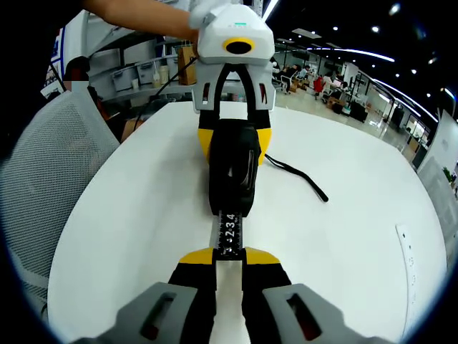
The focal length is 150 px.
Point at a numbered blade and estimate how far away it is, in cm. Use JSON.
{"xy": [230, 246], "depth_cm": 12.4}
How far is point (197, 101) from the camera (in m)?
0.16
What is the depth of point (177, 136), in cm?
29.0
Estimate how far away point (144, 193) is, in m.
0.18
